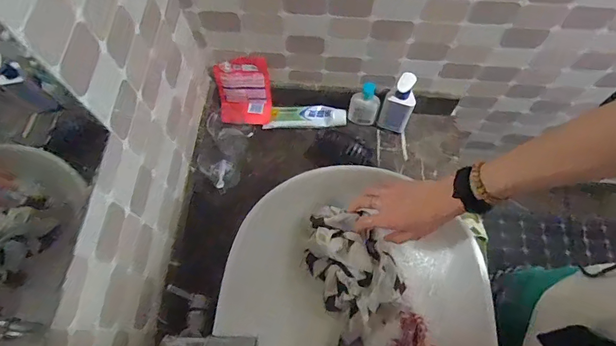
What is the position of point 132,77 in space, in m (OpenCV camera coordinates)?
(-0.234, -0.127, 0.520)

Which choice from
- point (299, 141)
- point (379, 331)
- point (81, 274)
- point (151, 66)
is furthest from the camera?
point (299, 141)

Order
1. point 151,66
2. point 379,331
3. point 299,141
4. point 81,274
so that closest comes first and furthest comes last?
point 81,274 < point 151,66 < point 379,331 < point 299,141

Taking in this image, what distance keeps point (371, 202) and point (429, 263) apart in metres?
0.165

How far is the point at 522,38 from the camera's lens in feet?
2.195

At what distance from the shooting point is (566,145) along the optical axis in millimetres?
413

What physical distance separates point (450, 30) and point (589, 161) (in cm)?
35.8

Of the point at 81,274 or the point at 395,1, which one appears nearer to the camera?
the point at 81,274

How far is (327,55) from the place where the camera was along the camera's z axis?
2.454ft

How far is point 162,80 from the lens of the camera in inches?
24.38

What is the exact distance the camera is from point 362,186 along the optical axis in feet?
2.210

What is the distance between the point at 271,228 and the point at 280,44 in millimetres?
342

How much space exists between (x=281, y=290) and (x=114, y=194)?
323 millimetres

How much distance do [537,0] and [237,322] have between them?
0.696m

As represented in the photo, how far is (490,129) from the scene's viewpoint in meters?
0.948

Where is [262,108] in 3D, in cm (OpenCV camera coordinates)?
(-10.0, -14.3, 86.6)

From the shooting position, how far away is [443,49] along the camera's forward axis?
711mm

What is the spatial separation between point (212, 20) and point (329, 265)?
47.4 cm

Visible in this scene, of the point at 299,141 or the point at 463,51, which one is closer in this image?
the point at 463,51

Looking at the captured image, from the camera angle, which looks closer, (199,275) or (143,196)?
(143,196)

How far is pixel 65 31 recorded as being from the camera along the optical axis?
0.397 m

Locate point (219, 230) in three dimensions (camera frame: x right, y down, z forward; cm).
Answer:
(-17.4, 11.3, 76.5)

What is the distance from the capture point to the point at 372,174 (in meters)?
0.666
